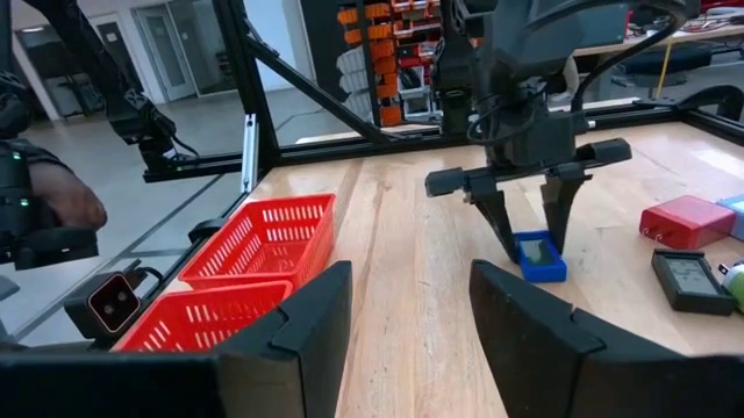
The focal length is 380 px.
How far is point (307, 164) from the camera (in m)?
0.715
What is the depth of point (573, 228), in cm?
39.6
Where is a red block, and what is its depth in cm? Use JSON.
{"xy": [688, 222], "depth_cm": 32.9}
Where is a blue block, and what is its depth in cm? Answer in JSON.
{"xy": [541, 261], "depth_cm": 33.6}
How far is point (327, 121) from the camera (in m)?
3.538
